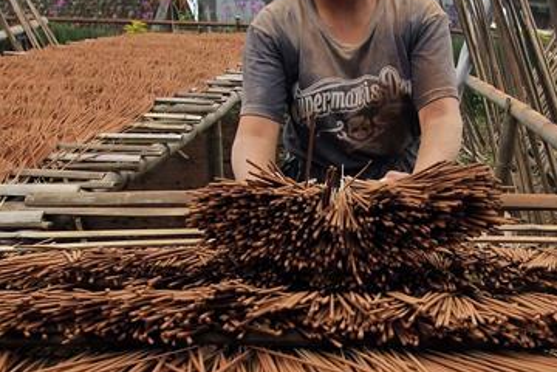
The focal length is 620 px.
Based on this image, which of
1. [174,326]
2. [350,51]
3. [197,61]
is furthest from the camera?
[197,61]

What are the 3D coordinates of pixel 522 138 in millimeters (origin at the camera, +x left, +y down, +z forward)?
(-1345, -258, 3344)

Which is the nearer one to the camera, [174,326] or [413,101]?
[174,326]

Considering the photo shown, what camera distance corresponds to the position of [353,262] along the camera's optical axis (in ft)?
3.27

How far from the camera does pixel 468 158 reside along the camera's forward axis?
16.7ft

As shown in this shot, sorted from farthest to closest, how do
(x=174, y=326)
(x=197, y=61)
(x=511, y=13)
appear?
(x=197, y=61) → (x=511, y=13) → (x=174, y=326)

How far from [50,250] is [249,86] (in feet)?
2.62

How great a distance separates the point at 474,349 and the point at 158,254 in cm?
58

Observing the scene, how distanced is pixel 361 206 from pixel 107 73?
13.8ft

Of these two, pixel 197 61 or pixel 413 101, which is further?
pixel 197 61

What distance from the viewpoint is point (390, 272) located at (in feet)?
3.34

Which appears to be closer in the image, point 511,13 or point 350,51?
point 350,51

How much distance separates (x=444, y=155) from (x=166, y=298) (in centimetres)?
95

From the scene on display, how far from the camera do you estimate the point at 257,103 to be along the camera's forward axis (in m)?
1.86

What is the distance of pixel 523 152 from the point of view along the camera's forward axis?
330 cm

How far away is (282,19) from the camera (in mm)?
1898

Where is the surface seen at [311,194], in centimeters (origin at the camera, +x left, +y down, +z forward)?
(-6, 2, 101)

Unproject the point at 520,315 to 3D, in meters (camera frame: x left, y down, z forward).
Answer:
(-0.36, 0.19, 0.87)

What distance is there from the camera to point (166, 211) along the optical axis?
4.78ft

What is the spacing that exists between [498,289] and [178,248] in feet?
1.95

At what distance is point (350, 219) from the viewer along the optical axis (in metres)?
0.98

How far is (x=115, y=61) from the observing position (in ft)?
18.6

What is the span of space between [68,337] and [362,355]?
437 millimetres
